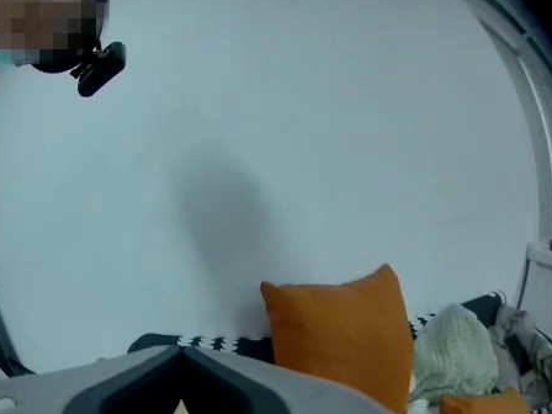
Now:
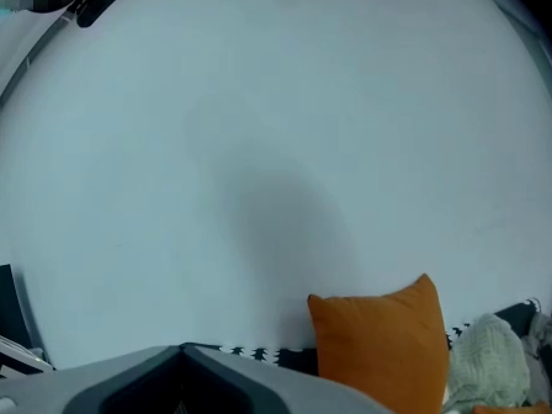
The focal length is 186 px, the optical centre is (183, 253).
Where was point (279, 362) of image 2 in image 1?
[239, 352]
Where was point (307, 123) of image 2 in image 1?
[266, 115]
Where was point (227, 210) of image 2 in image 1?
[183, 199]
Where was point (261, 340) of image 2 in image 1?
[220, 330]
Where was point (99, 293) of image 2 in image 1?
[60, 286]
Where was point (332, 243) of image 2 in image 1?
[287, 233]
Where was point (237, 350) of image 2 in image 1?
[196, 340]
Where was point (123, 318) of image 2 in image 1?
[85, 310]
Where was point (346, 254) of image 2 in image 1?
[302, 244]
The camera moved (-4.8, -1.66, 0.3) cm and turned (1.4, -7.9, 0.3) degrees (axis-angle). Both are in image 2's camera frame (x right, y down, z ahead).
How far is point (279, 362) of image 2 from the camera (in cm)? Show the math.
In image 1: (239, 352)
Lens distortion: too large to triangulate
Estimated depth: about 41.3 cm
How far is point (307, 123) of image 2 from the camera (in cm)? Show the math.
In image 1: (266, 115)
Lens distortion: too large to triangulate
Estimated depth: about 34.6 cm
